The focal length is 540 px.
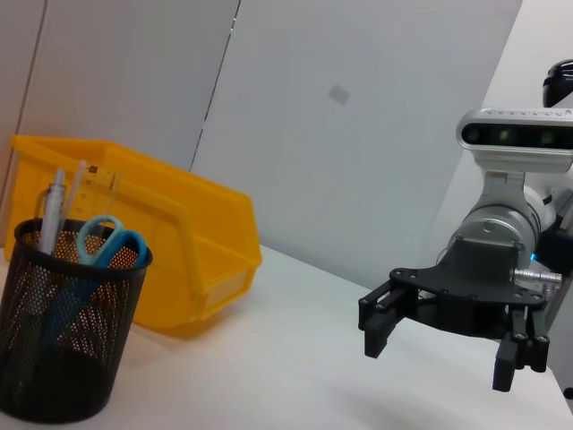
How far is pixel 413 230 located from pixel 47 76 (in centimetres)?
54.6

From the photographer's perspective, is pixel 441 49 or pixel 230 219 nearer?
pixel 230 219

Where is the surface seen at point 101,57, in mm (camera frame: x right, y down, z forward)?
(-192, -171, 590)

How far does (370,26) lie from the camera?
2.678 feet

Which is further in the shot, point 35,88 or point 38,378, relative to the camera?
point 35,88

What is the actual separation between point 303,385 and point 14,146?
0.33 metres

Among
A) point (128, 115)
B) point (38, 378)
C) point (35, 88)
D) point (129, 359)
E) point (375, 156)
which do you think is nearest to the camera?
point (38, 378)

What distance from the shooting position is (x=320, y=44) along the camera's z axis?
0.84 metres

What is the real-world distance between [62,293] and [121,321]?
1.65 inches

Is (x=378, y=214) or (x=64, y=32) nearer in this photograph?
(x=64, y=32)

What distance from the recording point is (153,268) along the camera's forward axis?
461mm

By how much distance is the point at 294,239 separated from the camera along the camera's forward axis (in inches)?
34.77

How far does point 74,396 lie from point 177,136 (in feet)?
1.79

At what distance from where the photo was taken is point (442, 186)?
81.8cm

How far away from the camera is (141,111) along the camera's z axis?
0.70m

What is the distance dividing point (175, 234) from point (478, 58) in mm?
559

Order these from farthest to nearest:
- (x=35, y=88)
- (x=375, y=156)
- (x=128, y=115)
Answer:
1. (x=375, y=156)
2. (x=128, y=115)
3. (x=35, y=88)

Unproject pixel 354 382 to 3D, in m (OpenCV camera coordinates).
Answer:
(0.069, 0.155, 0.513)

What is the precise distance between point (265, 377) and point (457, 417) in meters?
0.19

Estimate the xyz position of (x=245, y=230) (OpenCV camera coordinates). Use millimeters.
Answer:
(-36, 14, 565)

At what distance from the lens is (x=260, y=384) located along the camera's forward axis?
17.90 inches

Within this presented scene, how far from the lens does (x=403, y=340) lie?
0.66 metres

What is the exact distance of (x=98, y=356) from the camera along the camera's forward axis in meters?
0.33
